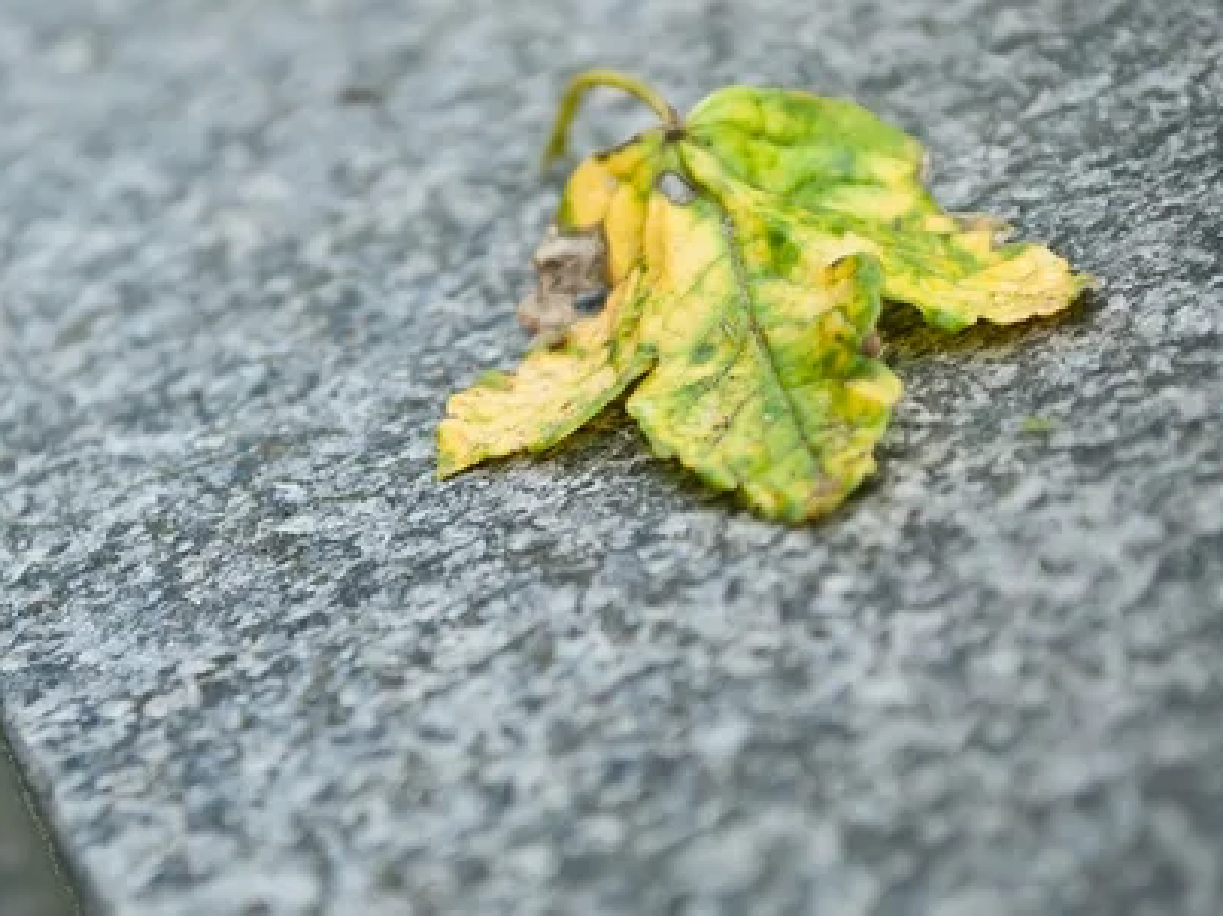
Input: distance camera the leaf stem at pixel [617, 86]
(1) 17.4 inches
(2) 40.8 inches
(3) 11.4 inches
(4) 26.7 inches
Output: (3) 11.4 inches
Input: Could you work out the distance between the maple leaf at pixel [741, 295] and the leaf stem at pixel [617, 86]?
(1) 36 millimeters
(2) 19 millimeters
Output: (1) 36 millimeters
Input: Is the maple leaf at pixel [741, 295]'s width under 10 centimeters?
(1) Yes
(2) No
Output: (1) Yes
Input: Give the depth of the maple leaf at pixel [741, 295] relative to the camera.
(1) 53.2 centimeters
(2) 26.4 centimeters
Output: (2) 26.4 centimeters
